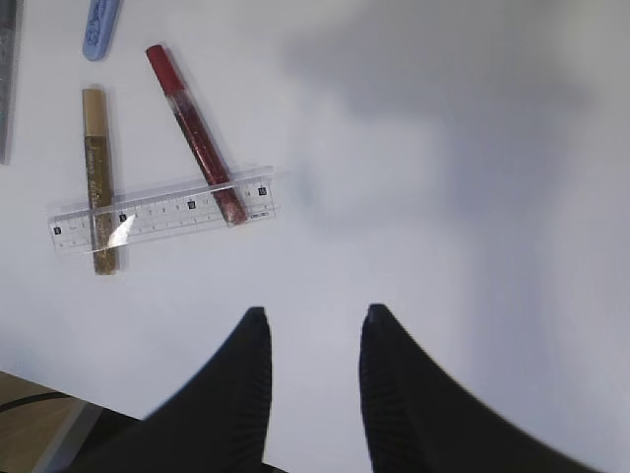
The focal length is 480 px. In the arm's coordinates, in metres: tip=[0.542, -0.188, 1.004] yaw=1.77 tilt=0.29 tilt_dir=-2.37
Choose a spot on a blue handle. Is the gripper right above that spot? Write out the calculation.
Blue handle: at (101, 17)
Going straight down, the gripper lands at: (355, 199)
Error right in the picture: about -0.173 m
Error up in the picture: about 0.120 m
Picture right, in the arm's axes = (cos(yaw), sin(yaw)) = (cos(1.77), sin(1.77)) = (-0.198, 0.980)
Picture up, in the arm's axes = (-sin(yaw), cos(yaw)) = (-0.980, -0.198)
Move = error right * picture right + error up * picture up = -0.173 * (-0.198, 0.980) + 0.120 * (-0.980, -0.198) = (-0.083, -0.193) m
Target = tip + move = (0.542, -0.188) + (-0.083, -0.193) = (0.459, -0.381) m
Length of the move = sqrt((-0.083)^2 + (-0.193)^2) = 0.210 m
Lined up (within 0.02 m)? 0.210 >= 0.02, so no
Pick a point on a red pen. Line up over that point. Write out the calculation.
Red pen: at (187, 115)
Going straight down, the gripper lands at: (355, 199)
Error right in the picture: about -0.112 m
Error up in the picture: about 0.054 m
Picture right, in the arm's axes = (cos(yaw), sin(yaw)) = (cos(1.77), sin(1.77)) = (-0.198, 0.980)
Picture up, in the arm's axes = (-sin(yaw), cos(yaw)) = (-0.980, -0.198)
Move = error right * picture right + error up * picture up = -0.112 * (-0.198, 0.980) + 0.054 * (-0.980, -0.198) = (-0.031, -0.120) m
Target = tip + move = (0.542, -0.188) + (-0.031, -0.120) = (0.511, -0.308) m
Length of the move = sqrt((-0.031)^2 + (-0.120)^2) = 0.124 m
Lined up before the move (within 0.02 m)? 0.124 >= 0.02, so no
